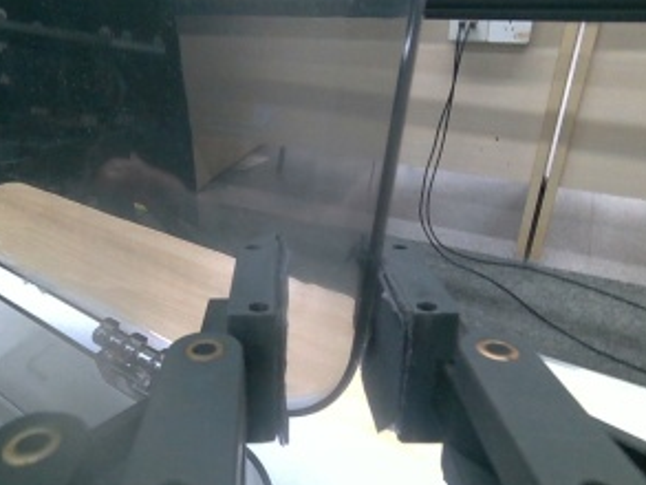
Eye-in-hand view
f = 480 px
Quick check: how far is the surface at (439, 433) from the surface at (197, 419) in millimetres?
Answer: Around 44 millimetres
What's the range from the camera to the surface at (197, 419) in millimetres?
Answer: Around 54 millimetres
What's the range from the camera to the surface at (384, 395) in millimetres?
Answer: Around 85 millimetres
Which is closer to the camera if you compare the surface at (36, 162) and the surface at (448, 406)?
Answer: The surface at (448, 406)
